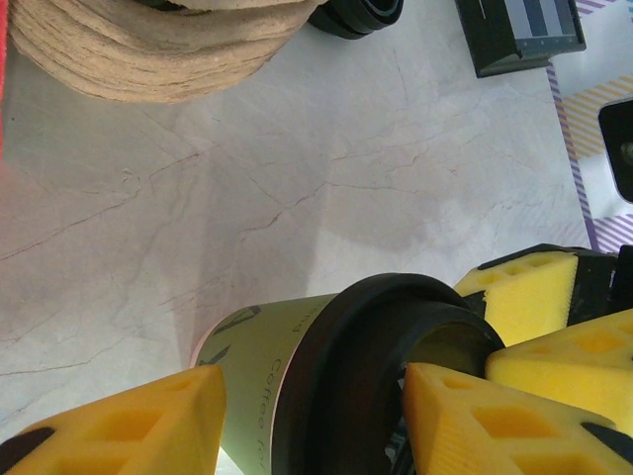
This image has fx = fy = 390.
Query: Can you tell if the spot at column 385, row 333 is more than 5 centimeters away from the camera? Answer yes or no.
Result: yes
Query: Is the spot at column 577, row 430 in front of the spot at column 258, row 295, as seen from the camera? Answer yes or no.
Result: yes
Query: For this image, is the camera closer to the spot at column 473, row 304 or not, when compared with the spot at column 464, row 363? Answer yes or no.
Result: no
Query: What's the z-distance of the spot at column 483, row 338 from the camera in cm? Just the number.
Result: 11.6
Query: What's the depth to the spot at column 375, row 427 in cm? Just the number.
Result: 8.5
